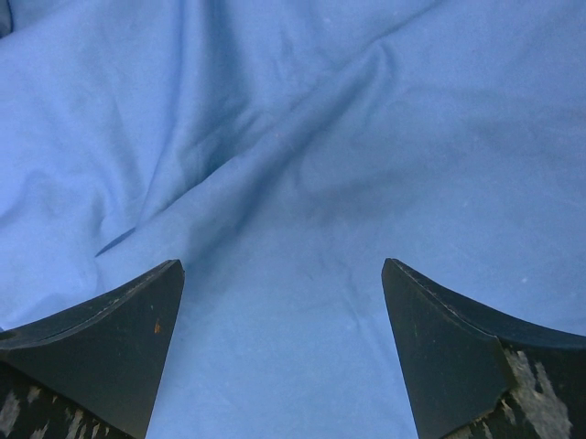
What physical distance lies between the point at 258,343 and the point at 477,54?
0.773 feet

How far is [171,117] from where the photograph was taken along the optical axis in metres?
0.225

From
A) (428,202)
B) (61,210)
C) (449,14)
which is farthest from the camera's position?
(61,210)

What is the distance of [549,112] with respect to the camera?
0.191m

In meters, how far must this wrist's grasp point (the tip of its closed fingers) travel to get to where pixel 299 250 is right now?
0.093

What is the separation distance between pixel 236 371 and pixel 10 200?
0.725ft

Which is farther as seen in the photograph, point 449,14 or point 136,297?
point 449,14

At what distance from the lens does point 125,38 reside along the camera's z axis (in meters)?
0.221

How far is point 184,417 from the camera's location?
31.3 cm

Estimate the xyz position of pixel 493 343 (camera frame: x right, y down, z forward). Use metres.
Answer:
(0.037, 0.023, 0.067)

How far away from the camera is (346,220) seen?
0.230 metres

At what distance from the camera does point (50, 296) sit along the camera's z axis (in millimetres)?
297

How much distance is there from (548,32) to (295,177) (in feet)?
0.501

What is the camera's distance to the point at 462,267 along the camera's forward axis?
0.226 metres

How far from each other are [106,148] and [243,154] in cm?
10.2

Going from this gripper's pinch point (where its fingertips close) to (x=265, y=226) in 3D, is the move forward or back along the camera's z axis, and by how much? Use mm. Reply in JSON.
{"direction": "forward", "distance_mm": 92}

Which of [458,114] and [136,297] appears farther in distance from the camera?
[458,114]

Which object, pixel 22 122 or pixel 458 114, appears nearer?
pixel 458 114

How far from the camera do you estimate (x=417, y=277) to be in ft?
0.393

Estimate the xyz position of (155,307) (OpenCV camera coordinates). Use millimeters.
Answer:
(-47, 29, 120)

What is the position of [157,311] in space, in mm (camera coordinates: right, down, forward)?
(-47, 31, 122)

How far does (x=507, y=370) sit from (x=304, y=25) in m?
0.196

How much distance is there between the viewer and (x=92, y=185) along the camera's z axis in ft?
0.840

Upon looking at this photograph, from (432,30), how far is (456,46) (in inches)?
0.60

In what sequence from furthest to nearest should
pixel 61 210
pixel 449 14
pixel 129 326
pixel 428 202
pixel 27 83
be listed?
pixel 61 210, pixel 27 83, pixel 428 202, pixel 449 14, pixel 129 326

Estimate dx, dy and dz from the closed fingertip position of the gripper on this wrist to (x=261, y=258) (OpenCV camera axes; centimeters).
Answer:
(-1.8, 0.6, 10.0)

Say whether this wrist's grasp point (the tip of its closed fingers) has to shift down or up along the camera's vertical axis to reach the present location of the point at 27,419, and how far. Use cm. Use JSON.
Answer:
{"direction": "down", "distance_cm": 1.7}
